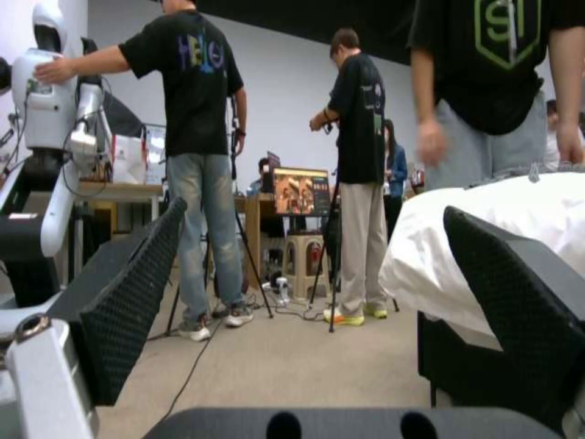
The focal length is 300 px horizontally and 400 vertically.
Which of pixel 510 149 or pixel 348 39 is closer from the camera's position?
pixel 510 149

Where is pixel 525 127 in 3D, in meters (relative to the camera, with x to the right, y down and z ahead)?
(0.699, -0.209, 0.893)

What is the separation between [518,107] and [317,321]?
1251 mm

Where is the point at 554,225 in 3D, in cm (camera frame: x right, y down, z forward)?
(37.3, 0.6, 42.3)

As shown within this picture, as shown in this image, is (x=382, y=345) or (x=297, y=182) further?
(x=297, y=182)

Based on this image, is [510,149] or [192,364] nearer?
[510,149]

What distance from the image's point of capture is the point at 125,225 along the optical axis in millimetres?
3260

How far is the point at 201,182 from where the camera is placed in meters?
1.50

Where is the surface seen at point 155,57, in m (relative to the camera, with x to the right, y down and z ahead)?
(-0.626, -0.553, 1.338)

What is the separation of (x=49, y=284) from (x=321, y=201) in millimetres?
1681

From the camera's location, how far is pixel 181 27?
4.482ft

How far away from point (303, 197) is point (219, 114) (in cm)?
91.9

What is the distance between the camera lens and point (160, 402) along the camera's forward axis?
3.379 feet

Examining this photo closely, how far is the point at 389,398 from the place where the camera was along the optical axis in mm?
1038

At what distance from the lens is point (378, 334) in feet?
5.17

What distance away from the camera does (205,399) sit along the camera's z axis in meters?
1.05

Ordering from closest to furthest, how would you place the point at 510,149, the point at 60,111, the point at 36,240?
the point at 510,149, the point at 36,240, the point at 60,111

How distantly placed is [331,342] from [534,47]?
45.65 inches

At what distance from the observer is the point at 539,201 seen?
1.502ft

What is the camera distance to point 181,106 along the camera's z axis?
1.42 metres

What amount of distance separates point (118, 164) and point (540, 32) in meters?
2.17

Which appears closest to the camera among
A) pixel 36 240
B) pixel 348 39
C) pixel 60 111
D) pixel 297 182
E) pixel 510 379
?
pixel 510 379

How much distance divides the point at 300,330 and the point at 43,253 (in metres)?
1.19
